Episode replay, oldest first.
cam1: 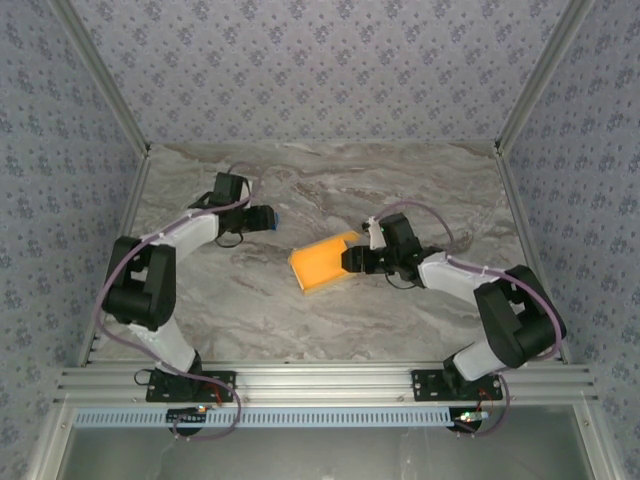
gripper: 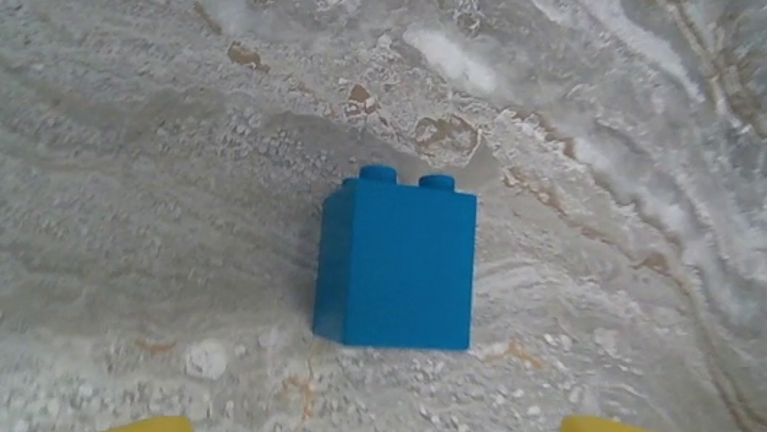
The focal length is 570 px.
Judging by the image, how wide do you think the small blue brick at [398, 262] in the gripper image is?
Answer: About 41 millimeters.
